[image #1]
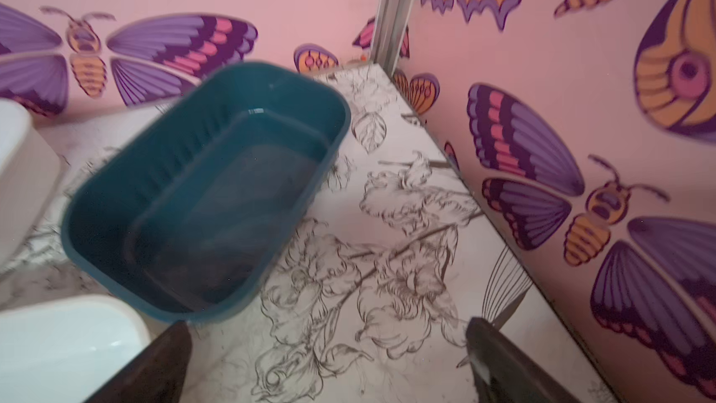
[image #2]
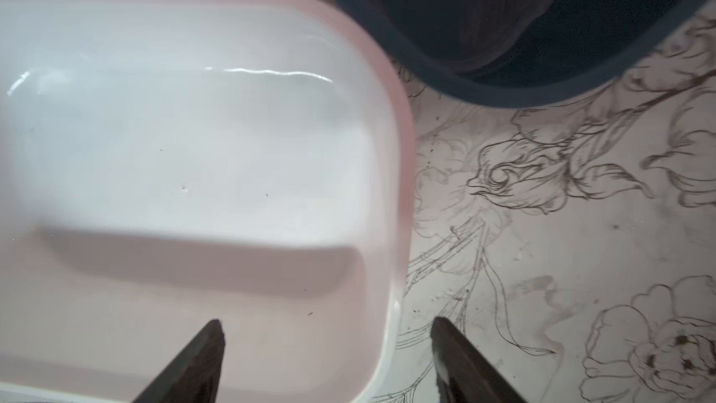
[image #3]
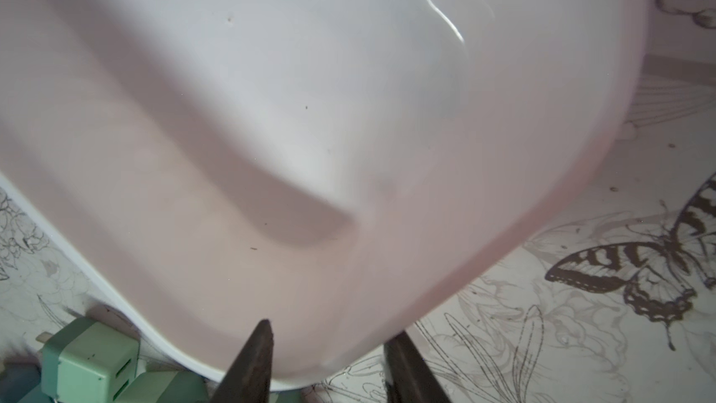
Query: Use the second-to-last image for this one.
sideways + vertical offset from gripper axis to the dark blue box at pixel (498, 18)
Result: 3.2 inches right, then 3.6 inches up
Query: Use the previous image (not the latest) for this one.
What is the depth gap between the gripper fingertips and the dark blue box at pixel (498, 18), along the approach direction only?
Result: 3.6 inches
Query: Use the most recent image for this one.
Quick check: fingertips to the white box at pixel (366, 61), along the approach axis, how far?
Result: 2.9 inches
